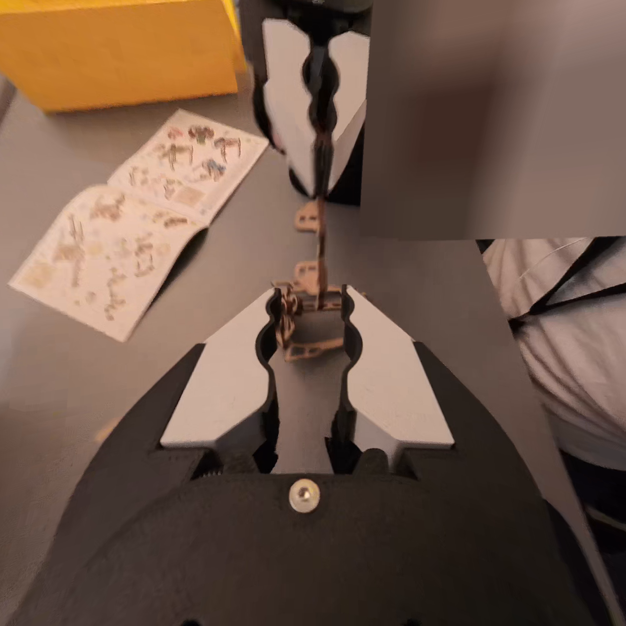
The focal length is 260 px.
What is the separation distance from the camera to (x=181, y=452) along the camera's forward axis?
2.43 inches

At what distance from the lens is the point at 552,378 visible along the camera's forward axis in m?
0.259

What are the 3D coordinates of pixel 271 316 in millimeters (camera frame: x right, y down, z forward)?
(-17, 2, 107)

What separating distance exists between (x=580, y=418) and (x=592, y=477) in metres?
0.169

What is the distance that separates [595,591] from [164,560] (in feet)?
0.987

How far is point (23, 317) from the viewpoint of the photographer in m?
0.256

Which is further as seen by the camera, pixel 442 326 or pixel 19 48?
pixel 19 48

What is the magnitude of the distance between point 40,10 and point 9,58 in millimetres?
74

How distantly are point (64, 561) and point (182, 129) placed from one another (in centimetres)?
44.4

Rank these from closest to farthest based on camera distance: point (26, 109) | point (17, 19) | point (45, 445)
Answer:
1. point (45, 445)
2. point (17, 19)
3. point (26, 109)

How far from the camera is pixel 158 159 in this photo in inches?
13.05

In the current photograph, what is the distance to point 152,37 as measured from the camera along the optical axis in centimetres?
30.6

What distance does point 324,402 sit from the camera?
0.237m

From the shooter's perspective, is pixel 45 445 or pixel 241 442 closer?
pixel 241 442

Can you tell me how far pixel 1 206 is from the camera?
30.1 centimetres

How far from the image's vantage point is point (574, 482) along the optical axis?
33.8cm

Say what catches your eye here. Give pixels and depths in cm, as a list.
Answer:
- gray tabletop [237,271]: 28.2 cm
- yellow bin [118,51]: 31.2 cm
- open instruction booklet [135,220]: 28.4 cm

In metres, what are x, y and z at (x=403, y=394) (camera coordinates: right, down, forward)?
(0.026, 0.023, 0.075)
